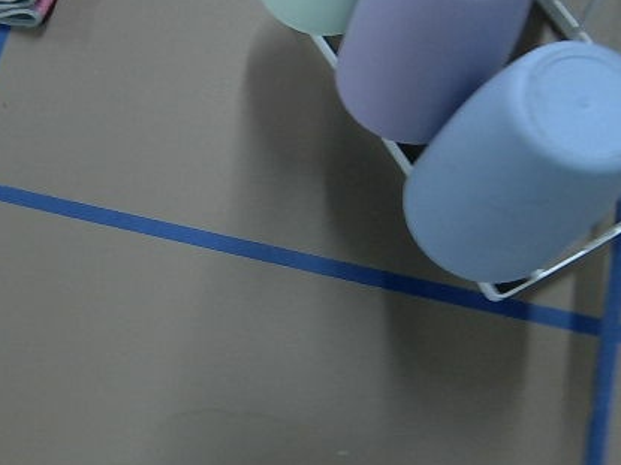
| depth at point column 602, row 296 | 391 mm. |
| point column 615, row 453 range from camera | 371 mm. |
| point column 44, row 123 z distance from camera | 430 mm. |
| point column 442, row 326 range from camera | 390 mm. |
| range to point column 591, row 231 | 397 mm. |
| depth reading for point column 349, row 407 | 382 mm. |
